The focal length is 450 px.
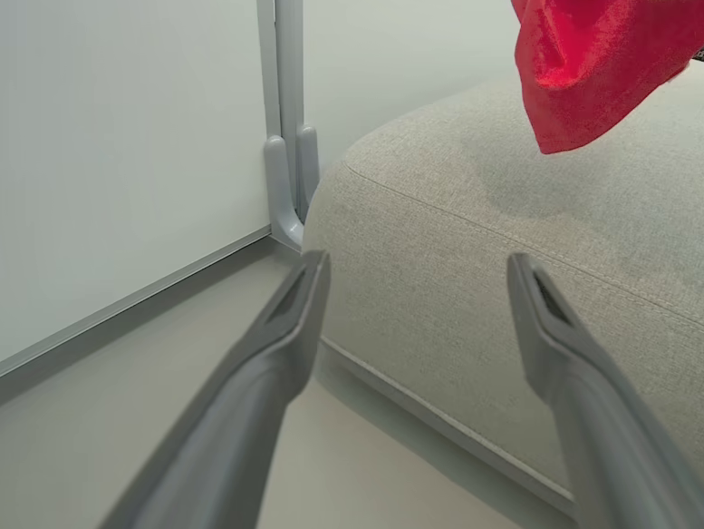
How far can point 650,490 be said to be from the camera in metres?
0.054

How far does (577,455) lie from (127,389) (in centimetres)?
66.9

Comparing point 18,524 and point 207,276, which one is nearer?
point 18,524

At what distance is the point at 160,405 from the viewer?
0.614 meters

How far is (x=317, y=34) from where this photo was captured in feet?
2.290

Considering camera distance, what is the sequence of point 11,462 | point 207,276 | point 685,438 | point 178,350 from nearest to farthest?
1. point 685,438
2. point 11,462
3. point 178,350
4. point 207,276

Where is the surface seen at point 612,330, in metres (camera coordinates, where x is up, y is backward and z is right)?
(-0.051, -0.320, 0.202)

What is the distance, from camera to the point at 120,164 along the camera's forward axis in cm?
56.3

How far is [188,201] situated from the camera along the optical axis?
2.171 ft

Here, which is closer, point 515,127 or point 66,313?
point 515,127

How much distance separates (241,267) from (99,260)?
10.31 inches

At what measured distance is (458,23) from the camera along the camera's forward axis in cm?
98.0

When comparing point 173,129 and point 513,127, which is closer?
point 513,127

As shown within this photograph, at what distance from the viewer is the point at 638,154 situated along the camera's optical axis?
1.399ft

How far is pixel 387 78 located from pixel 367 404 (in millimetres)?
635

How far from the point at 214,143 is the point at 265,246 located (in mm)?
274

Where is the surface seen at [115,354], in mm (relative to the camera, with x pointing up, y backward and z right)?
(-127, -674, -335)

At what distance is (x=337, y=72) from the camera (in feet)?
2.519

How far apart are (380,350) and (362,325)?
34mm

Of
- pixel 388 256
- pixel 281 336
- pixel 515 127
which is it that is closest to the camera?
pixel 281 336

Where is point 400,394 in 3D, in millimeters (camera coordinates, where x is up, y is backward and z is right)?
(-150, -517, 58)

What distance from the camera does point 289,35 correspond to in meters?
0.662

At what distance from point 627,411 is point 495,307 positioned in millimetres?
317
